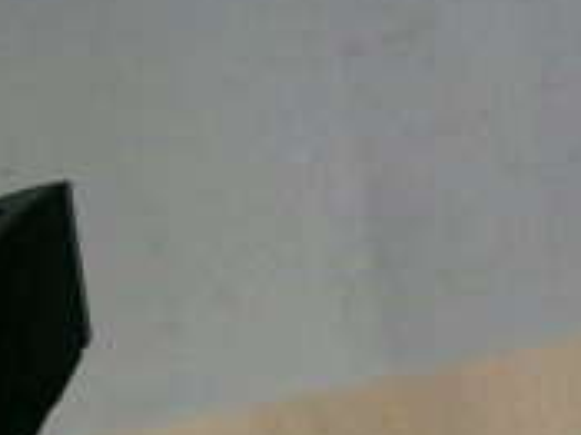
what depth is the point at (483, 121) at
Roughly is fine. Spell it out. twenty-three centimetres
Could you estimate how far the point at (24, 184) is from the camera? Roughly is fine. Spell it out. twenty-four centimetres
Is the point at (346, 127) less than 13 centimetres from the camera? nope
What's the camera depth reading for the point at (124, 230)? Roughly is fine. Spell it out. twenty-four centimetres
